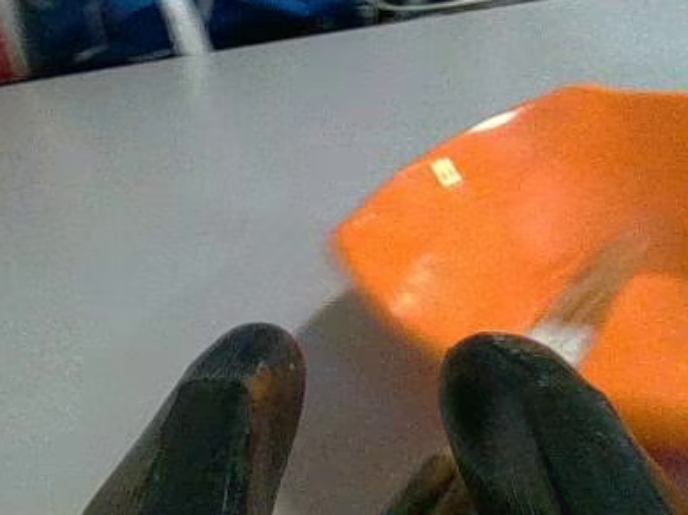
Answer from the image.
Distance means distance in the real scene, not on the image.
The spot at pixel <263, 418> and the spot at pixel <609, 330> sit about 19.1 cm from each other.
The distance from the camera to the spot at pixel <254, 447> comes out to 7.0 cm.
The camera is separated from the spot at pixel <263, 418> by 7.7 cm.
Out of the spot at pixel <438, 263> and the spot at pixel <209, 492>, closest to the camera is the spot at pixel <209, 492>.
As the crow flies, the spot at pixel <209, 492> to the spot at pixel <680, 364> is 19.9 cm.
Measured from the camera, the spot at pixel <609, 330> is 24.1 cm away.
